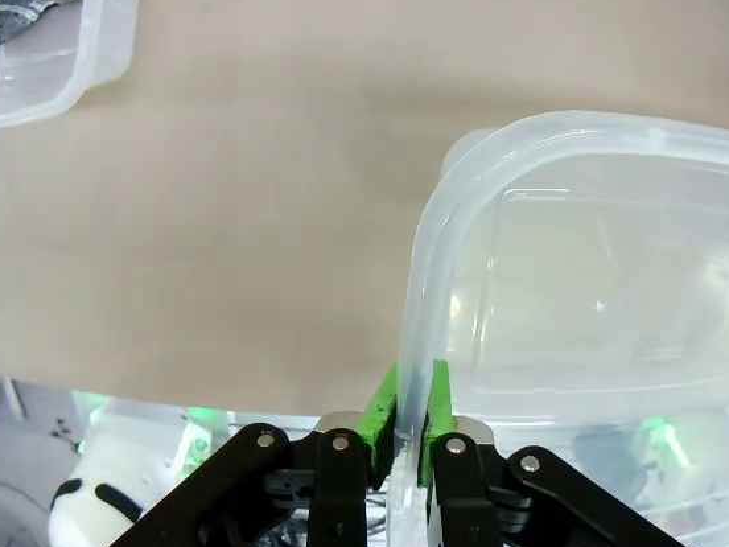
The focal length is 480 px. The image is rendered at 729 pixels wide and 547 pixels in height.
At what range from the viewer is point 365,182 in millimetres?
342

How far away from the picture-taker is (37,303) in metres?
0.381

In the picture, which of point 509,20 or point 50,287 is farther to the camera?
point 50,287

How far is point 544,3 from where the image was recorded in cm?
28.9

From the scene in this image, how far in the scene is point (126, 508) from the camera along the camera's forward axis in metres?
0.421

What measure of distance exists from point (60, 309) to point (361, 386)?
0.289 metres

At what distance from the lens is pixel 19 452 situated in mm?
1623

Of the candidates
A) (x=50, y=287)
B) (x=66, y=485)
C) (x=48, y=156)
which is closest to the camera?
(x=48, y=156)

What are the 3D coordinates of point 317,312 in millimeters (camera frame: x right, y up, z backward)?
(-38, -31, -383)

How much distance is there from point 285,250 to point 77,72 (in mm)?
201

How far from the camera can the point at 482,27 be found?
0.298 metres

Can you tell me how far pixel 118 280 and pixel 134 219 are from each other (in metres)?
0.058

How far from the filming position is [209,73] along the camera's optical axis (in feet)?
1.021

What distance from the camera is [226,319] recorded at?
1.263ft

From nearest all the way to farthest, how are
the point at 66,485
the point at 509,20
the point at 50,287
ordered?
the point at 509,20 < the point at 50,287 < the point at 66,485

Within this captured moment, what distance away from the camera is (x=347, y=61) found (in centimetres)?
30.9

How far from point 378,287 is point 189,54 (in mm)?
228

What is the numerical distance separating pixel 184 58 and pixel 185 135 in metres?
0.057

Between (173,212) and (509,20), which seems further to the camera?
(173,212)

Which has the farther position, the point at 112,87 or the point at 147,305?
the point at 147,305

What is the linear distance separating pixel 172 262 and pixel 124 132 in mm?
110

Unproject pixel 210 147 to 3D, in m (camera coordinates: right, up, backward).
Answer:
(-0.113, 0.092, -0.332)

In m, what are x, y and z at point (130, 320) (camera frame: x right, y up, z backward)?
(-0.207, -0.041, -0.387)
